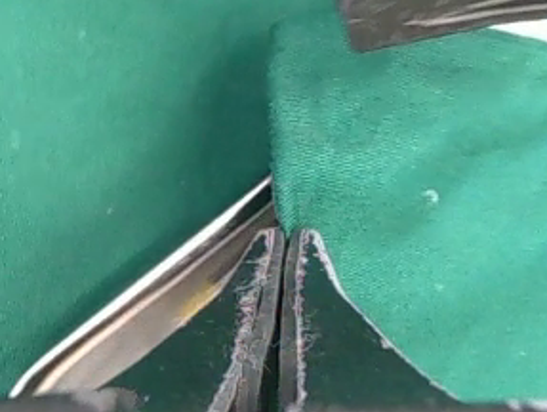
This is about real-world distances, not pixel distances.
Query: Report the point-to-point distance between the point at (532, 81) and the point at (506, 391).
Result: 3.3 inches
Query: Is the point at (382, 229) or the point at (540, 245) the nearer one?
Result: The point at (382, 229)
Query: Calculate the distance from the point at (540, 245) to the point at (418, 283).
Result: 1.8 inches
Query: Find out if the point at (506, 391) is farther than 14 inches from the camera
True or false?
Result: False
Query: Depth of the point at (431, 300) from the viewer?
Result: 7.2 inches
